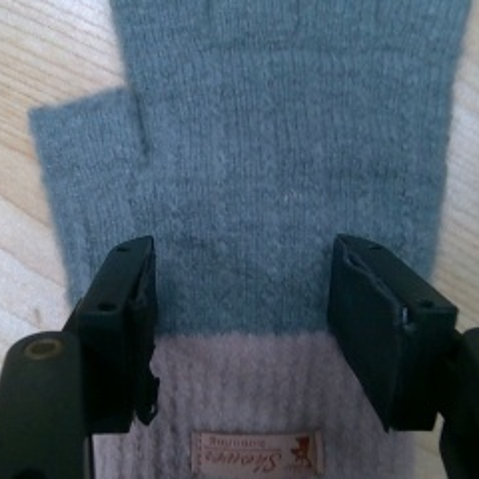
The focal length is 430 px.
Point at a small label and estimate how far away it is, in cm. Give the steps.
Position in the image: (238, 456)
Opposite edges: (192, 456), (322, 454)
Span in the image = √((322 - 192)² + (456 - 454)²) = 130 px
True span ≈ 3.0 cm
Depth = focal length × true span / span in the image = 430 × 3.0 / 130 = 9.9 cm
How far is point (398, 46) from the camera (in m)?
0.12
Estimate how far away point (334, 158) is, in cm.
9.9
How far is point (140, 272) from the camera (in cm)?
8.4
